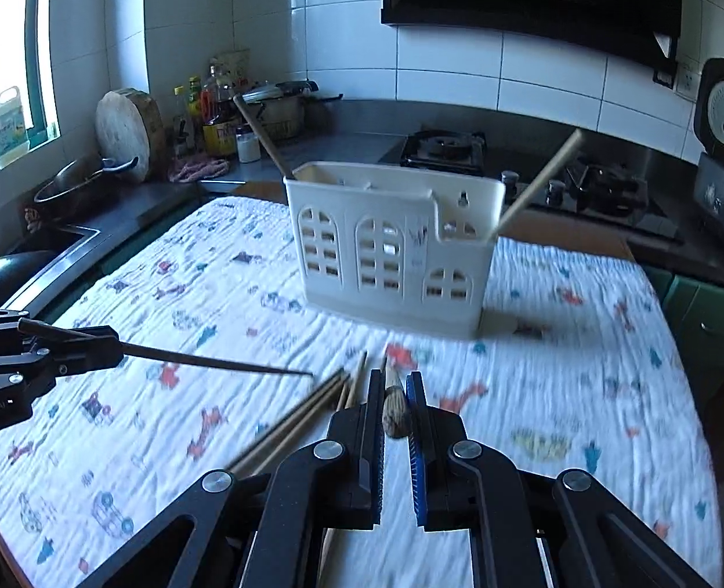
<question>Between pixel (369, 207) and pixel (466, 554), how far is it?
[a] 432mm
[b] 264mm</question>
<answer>[b]</answer>
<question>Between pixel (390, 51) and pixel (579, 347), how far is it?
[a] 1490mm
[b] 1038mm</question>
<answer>[b]</answer>
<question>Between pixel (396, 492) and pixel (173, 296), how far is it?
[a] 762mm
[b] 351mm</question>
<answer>[b]</answer>
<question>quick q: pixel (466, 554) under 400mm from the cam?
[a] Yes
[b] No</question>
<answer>[a]</answer>
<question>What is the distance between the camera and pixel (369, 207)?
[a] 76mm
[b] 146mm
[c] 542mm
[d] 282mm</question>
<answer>[d]</answer>
